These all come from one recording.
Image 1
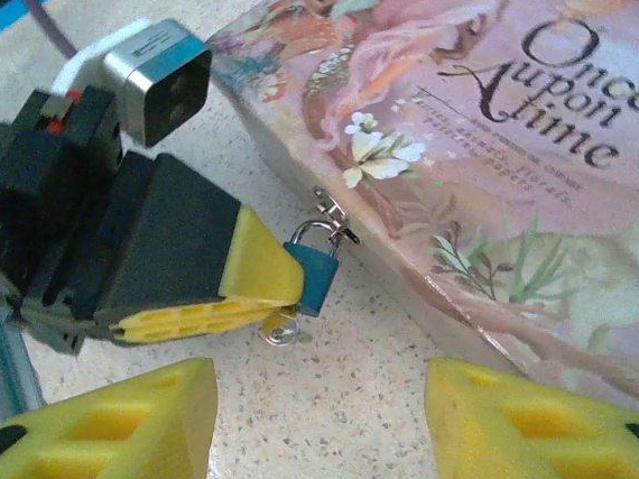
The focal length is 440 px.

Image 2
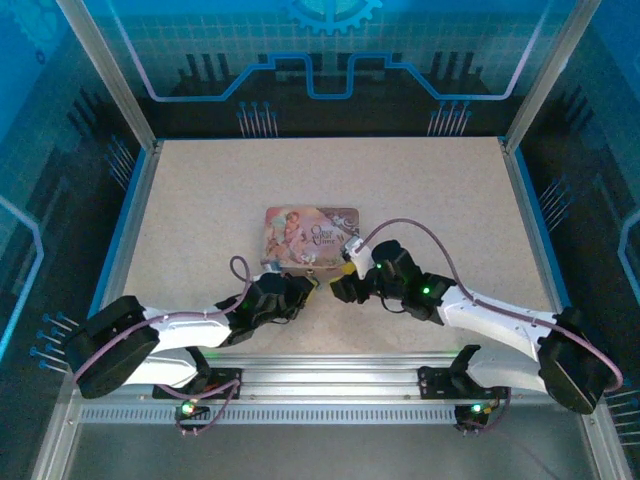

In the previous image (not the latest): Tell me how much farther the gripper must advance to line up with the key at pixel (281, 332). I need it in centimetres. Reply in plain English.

About 7.2 centimeters.

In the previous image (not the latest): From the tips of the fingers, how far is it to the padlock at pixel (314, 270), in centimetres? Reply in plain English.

It measures 8.4 centimeters.

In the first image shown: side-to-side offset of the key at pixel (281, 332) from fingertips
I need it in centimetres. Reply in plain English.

Roughly 1.5 centimeters to the left for the key at pixel (281, 332).

